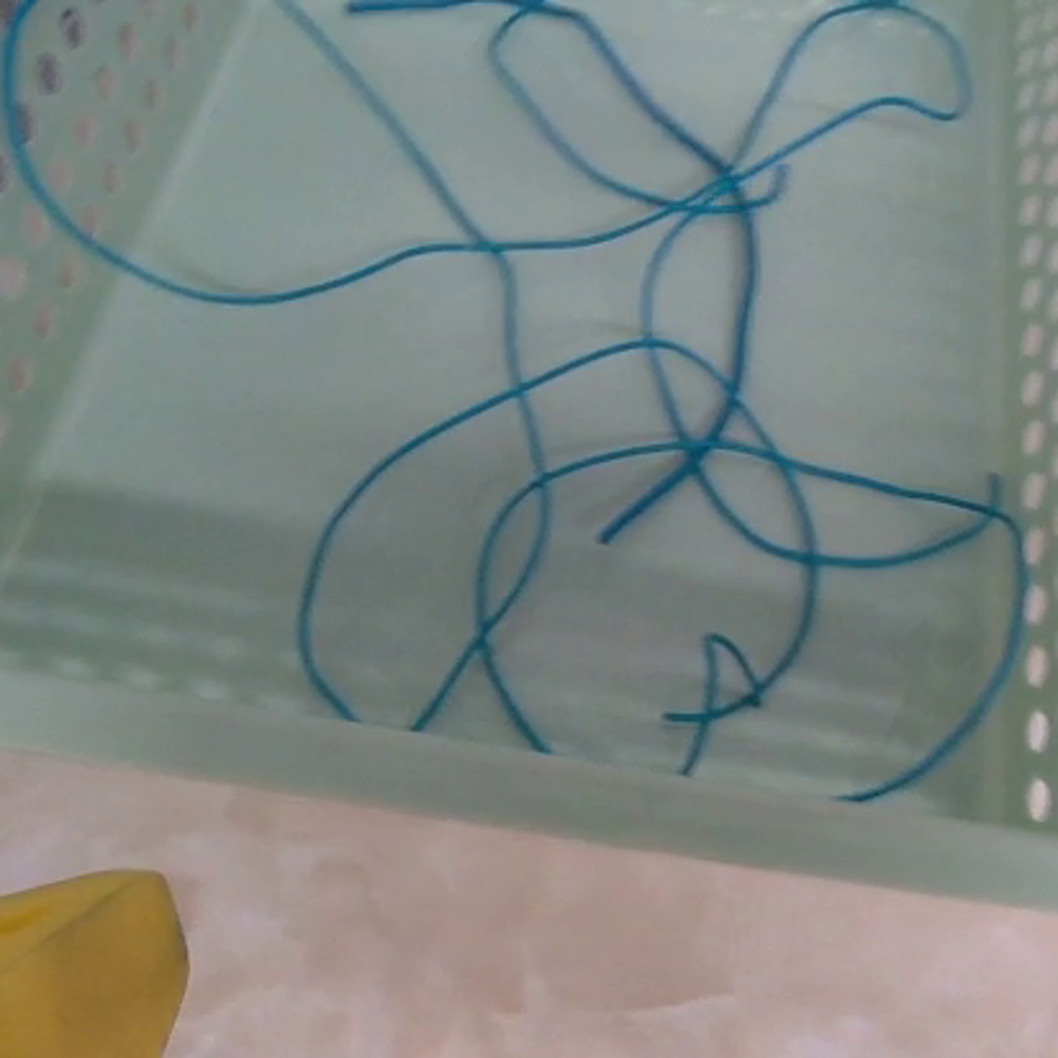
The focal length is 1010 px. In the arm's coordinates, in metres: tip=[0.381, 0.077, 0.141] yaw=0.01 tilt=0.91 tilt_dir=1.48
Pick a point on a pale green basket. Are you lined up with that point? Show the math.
Pale green basket: pixel (643, 799)
Going straight down, the gripper lands at: (602, 996)
Offset right in the image ≈ -0.001 m
Offset up in the image ≈ 0.022 m
Image right, in the arm's axes = (cos(yaw), sin(yaw)) = (cos(0.01), sin(0.01)) = (1.000, 0.010)
Image up, in the arm's axes = (-sin(yaw), cos(yaw)) = (-0.010, 1.000)
Move = offset right × image right + offset up × image up = -0.001 × (1.000, 0.010) + 0.022 × (-0.010, 1.000) = (-0.001, 0.022) m
New position = tip + move = (0.381, 0.077) + (-0.001, 0.022) = (0.380, 0.099) m
Distance to move = √((-0.001)² + 0.022²) = 0.022 m
Lined up (within 0.02 m)? 0.022 ≥ 0.02, so no
